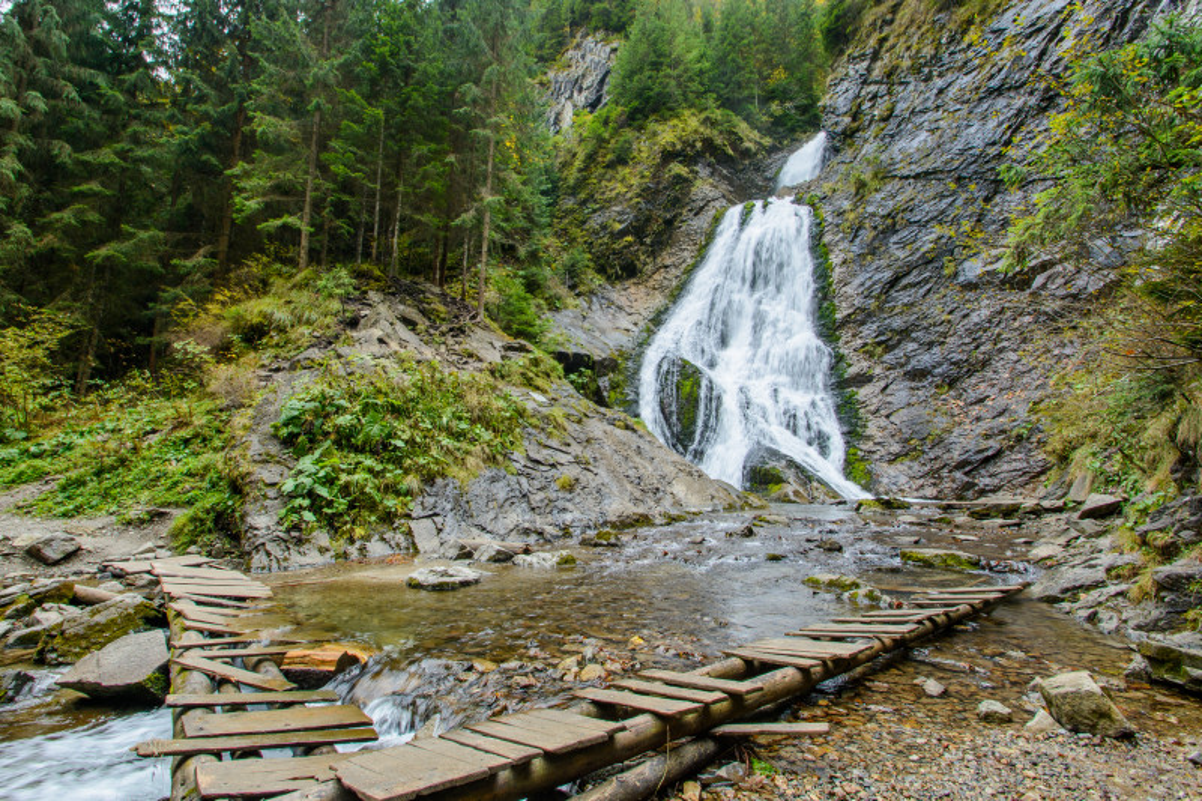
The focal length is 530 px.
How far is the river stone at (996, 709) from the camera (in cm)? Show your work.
Endpoints: (977, 709), (1012, 712)
Actual size ~ 21.3 cm
Size in pixels = sqrt((1012 - 977)**2 + (712 - 709)**2) = 35 px
Distance from the camera = focal length * actual size / size in pixels = 530 * 21.3 / 35 = 322.5 cm
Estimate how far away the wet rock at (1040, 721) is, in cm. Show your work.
Endpoints: (1024, 727), (1061, 727)
Actual size ~ 21.2 cm
Size in pixels = 1061 - 1024 = 37 px
Distance from the camera = focal length * actual size / size in pixels = 530 * 21.2 / 37 = 303.7 cm
